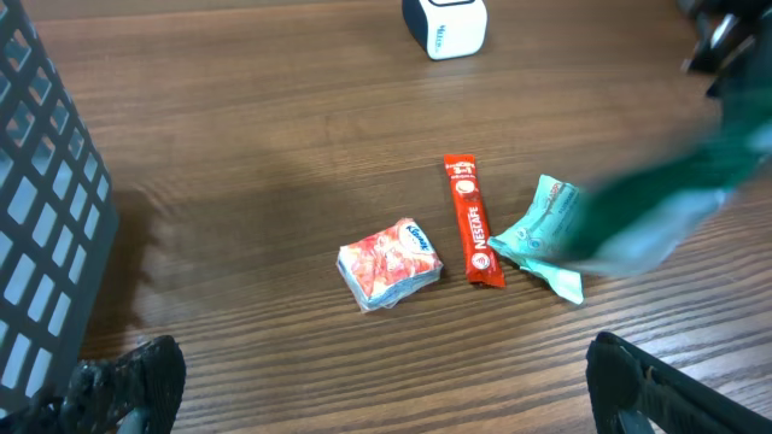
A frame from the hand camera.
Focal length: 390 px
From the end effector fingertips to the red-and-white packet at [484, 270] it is 0.241 m.
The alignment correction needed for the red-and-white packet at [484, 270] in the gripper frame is 0.080 m to the right and 0.108 m down.
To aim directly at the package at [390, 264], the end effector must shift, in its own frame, down.
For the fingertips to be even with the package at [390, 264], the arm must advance 0.186 m.
